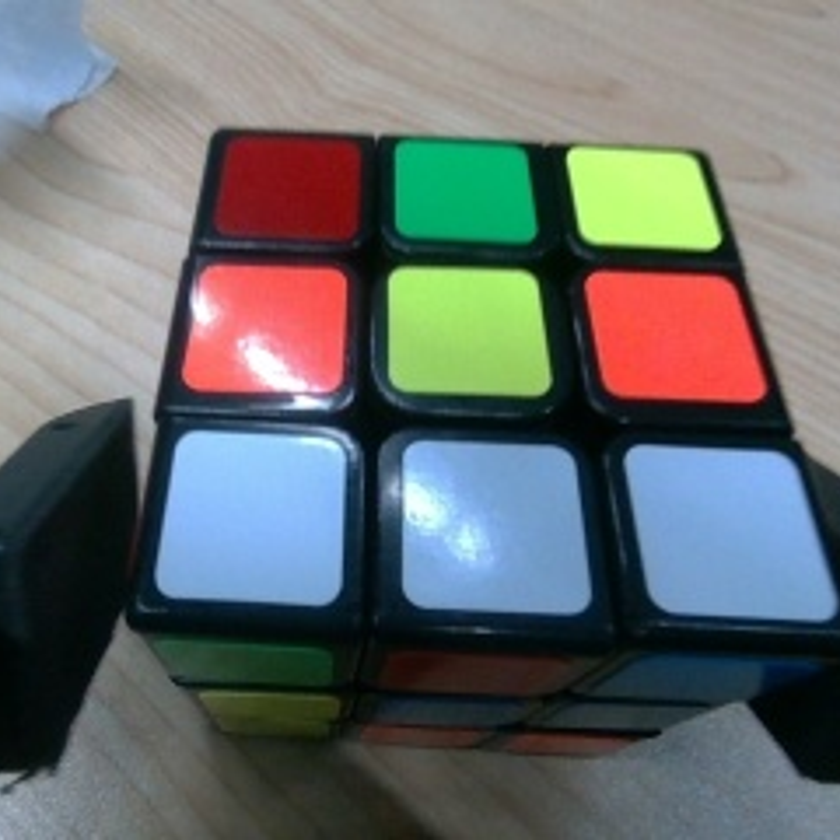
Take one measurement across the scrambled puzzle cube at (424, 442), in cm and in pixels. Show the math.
Real span ≈ 5.1 cm
Edges: (164, 430), (804, 460)
Span in the image = √((804 − 164)² + (460 − 430)²) = 641 px
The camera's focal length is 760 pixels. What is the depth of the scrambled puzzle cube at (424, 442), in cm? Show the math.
Depth = focal length × real span ÷ span in the image = 760 × 5.1 ÷ 641 = 6.0 cm
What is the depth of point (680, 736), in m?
0.104
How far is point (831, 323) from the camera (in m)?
0.142
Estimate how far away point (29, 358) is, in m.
0.137
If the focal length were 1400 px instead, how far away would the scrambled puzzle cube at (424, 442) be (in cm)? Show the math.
Depth = focal length × real span ÷ span in the image = 1400 × 5.1 ÷ 641 = 11.1 cm
